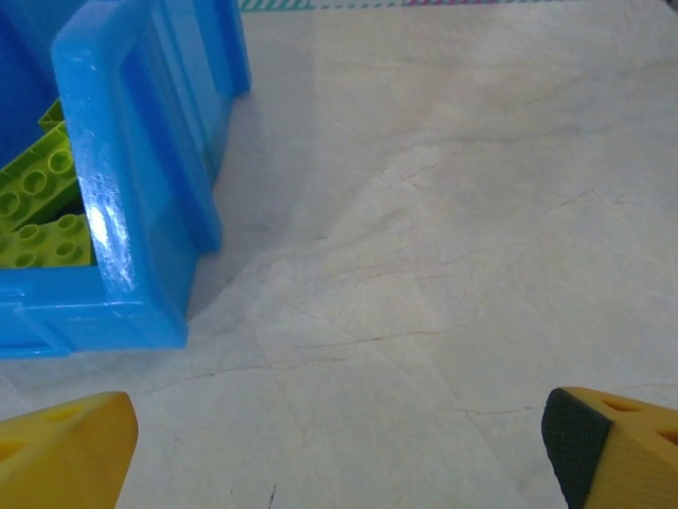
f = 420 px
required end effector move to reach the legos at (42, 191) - left 0.143 meters / up 0.013 meters / forward 0.124 meters
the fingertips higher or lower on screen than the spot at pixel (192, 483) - higher
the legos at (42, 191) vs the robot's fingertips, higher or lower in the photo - higher
